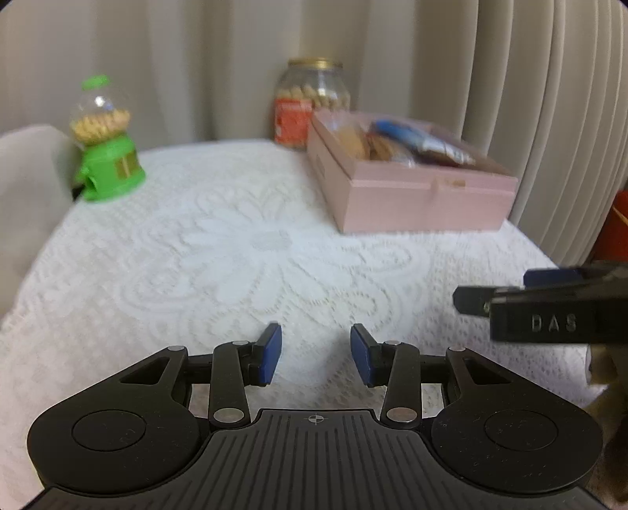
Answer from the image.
Prompt: What's the camera depth reading for the surface at column 227, row 172 in cm? Return JSON.
Response: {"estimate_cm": 34}

Prompt: Depth to the surface at column 269, row 223, please. (Unit: cm) Return JSON.
Response: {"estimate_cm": 27}

Prompt: Which is the closer of the two, the surface at column 219, row 239 or the surface at column 189, row 29? Return JSON.
Response: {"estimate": "surface at column 219, row 239"}

